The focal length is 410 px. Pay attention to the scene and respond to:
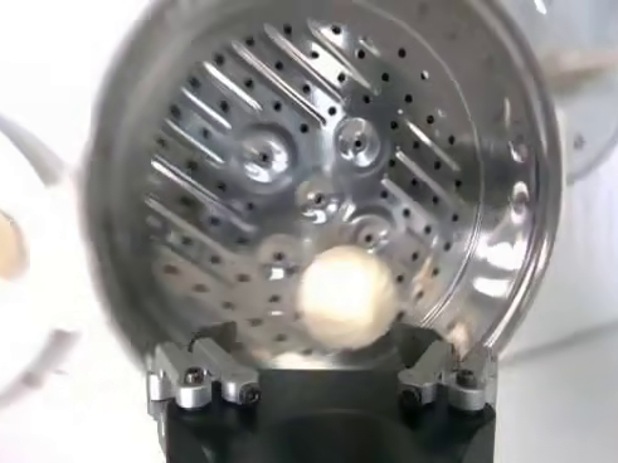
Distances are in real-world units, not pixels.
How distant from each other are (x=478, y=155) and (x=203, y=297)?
0.240 m

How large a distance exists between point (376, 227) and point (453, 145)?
0.090 metres

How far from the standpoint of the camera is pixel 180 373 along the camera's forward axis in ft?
0.474

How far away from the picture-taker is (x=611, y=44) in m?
0.529

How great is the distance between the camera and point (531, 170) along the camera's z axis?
288 mm

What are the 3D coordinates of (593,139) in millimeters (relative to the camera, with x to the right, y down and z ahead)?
(369, -120, 544)

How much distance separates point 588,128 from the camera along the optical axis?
539 mm

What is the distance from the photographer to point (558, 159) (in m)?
0.275

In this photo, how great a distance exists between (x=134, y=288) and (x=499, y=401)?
0.439 metres

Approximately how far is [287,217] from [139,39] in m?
0.148

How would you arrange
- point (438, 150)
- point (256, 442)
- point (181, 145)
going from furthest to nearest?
point (438, 150) → point (181, 145) → point (256, 442)

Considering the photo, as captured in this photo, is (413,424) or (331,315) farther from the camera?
(331,315)

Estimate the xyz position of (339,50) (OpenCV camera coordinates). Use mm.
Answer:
(21, -128, 294)

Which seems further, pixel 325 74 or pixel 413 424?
pixel 325 74

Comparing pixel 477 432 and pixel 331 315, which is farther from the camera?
pixel 331 315

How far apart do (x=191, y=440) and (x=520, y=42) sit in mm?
274

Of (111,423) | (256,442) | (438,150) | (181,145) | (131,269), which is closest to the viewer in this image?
(256,442)

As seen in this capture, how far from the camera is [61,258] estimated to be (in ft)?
0.730

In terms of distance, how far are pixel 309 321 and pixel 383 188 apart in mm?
115

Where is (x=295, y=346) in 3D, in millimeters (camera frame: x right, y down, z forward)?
(-11, 89, 317)

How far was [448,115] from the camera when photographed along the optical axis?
32.2 cm

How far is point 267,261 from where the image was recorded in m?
0.304

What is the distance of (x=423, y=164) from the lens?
1.062 ft
